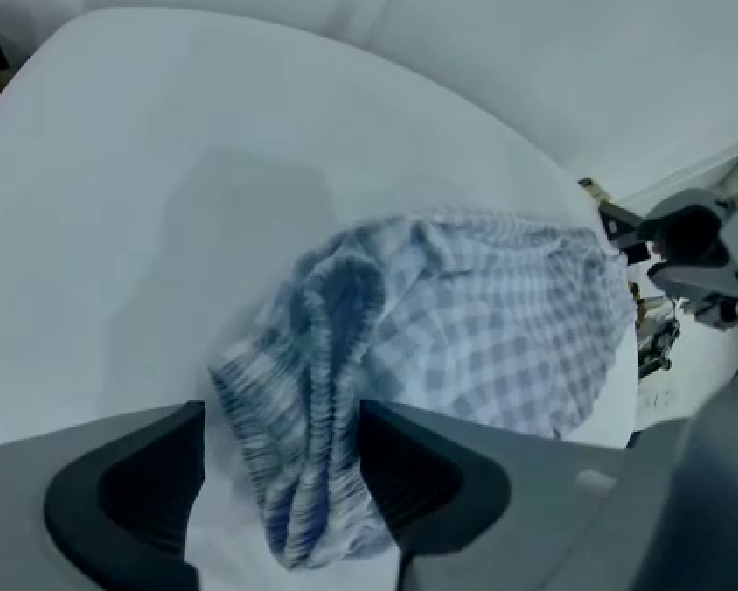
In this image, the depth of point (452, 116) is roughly 0.252 m.
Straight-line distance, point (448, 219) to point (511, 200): 0.169 m.
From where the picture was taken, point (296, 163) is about 0.135 m away.
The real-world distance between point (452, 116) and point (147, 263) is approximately 0.306 m.
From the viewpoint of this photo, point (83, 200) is 0.069 m away.
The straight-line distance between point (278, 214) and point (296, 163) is 0.037 m.
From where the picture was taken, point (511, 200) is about 0.272 m away.
